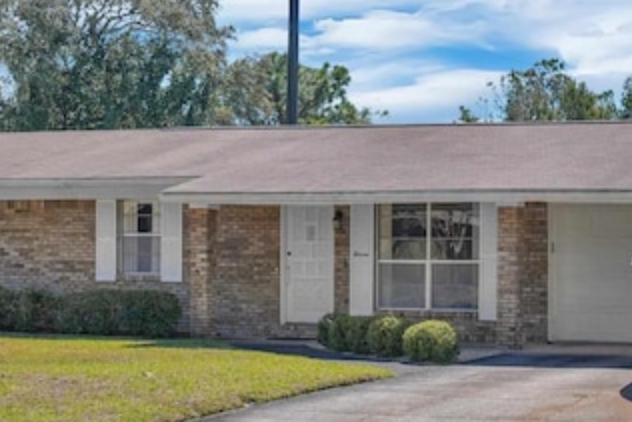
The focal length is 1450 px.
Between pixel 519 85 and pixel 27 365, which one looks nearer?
pixel 27 365

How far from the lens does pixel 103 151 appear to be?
26802 mm

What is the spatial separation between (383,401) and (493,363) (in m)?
3.87

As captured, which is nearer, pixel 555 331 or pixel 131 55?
pixel 555 331

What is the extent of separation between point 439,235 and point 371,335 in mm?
2299

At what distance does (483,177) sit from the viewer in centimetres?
2051

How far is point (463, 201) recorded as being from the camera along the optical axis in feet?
65.2

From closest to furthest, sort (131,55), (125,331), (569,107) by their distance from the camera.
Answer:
(125,331)
(131,55)
(569,107)

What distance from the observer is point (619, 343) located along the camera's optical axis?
2063cm

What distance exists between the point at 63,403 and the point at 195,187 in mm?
8146

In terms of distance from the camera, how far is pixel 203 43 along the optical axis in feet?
149

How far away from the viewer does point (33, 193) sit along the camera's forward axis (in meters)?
24.1

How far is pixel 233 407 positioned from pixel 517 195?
21.6ft

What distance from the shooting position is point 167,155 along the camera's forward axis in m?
25.7

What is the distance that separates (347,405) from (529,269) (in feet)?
21.9

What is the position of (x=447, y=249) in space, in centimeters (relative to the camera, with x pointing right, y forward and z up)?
(188, 2086, -54)

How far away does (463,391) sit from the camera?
50.5 feet

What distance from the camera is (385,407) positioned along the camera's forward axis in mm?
14216

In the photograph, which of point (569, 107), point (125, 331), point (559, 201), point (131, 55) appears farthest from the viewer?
point (569, 107)

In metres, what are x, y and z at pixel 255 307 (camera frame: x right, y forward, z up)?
(-0.92, 22.20, -1.45)

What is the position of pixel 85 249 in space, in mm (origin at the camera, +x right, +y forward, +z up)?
(-3775, 24069, -615)

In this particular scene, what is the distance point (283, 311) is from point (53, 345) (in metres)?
3.43

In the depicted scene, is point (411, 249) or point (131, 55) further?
point (131, 55)
